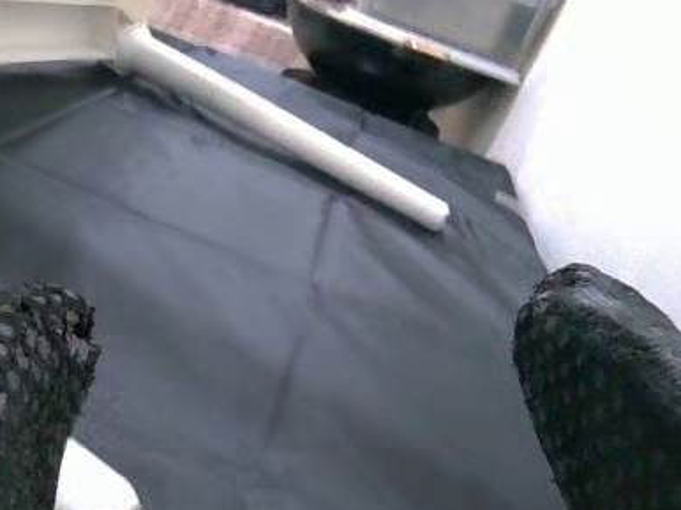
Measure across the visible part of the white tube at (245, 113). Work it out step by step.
Actual span ≈ 36.6 cm
Opposite edges: (121, 40), (442, 228)
Span in the image = sqrt((442 - 121)^2 + (228 - 40)^2) = 372 px
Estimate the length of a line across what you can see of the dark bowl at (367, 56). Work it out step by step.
Actual span ≈ 30.5 cm
Opposite edges: (288, 17), (457, 101)
Span in the image = sqrt((457 - 288)^2 + (101 - 17)^2) = 189 px
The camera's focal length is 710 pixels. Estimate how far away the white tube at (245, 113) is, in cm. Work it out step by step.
Distance = focal length * actual span / span in the image = 710 * 36.6 / 372 = 69.9 cm
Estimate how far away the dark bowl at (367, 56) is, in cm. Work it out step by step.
Distance = focal length * actual span / span in the image = 710 * 30.5 / 189 = 114.6 cm
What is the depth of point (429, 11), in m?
1.02
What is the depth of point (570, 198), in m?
0.79
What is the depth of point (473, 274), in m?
0.62
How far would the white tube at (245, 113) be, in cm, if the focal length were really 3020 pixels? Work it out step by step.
Distance = focal length * actual span / span in the image = 3020 * 36.6 / 372 = 297.1 cm
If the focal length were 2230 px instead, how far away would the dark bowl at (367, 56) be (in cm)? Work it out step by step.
Distance = focal length * actual span / span in the image = 2230 * 30.5 / 189 = 359.9 cm
